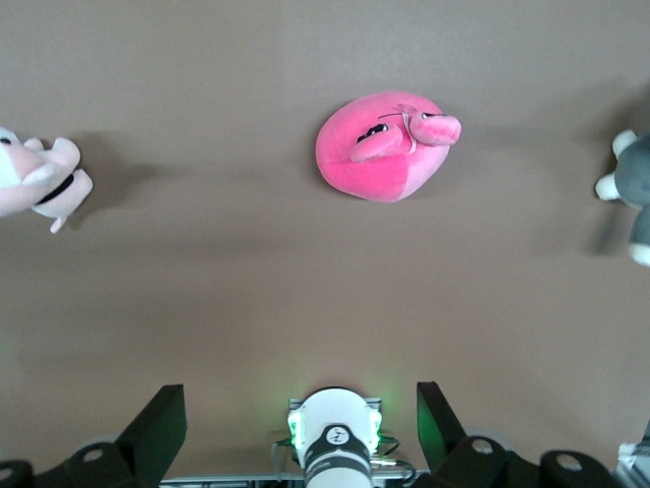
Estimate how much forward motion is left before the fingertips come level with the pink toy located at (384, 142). 31.7 centimetres along the approach axis.
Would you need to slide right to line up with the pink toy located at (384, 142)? yep
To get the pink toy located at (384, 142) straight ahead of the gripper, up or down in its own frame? You'd move up.
